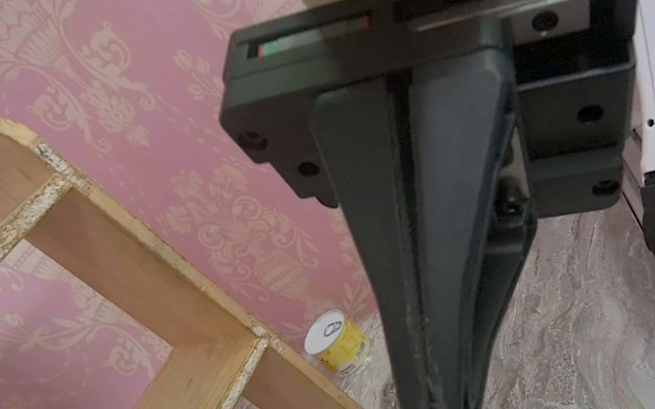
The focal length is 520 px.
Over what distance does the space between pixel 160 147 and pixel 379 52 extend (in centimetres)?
72.7

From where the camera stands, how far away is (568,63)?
0.408 feet

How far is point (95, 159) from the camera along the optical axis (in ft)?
2.729

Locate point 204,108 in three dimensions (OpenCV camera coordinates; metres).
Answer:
(-0.155, -0.113, 0.766)

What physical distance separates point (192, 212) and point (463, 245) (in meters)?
0.783

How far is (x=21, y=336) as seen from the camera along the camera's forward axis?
0.762 meters

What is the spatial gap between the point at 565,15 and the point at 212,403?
0.468 meters

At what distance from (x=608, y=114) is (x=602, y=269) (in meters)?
0.492

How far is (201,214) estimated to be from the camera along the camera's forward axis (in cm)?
85.3

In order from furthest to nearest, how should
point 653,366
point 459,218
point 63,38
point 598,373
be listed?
point 63,38, point 598,373, point 653,366, point 459,218

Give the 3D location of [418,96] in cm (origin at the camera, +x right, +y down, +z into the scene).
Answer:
(2.0, -2.1, 11.3)

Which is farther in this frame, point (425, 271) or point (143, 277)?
point (143, 277)

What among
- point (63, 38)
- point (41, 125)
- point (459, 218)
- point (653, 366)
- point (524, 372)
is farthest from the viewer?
point (41, 125)

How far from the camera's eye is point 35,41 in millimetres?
757

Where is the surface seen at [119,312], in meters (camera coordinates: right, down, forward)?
(-0.323, 0.169, 0.889)

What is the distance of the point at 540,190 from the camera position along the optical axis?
14.6 centimetres

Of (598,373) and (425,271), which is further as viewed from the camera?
(598,373)

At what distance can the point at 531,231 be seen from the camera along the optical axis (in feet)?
0.470

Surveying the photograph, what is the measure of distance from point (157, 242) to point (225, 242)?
0.387m

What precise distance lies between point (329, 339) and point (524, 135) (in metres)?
0.645

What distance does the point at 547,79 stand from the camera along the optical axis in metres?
0.124

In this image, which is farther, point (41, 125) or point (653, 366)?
point (41, 125)

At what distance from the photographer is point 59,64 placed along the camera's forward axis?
766mm
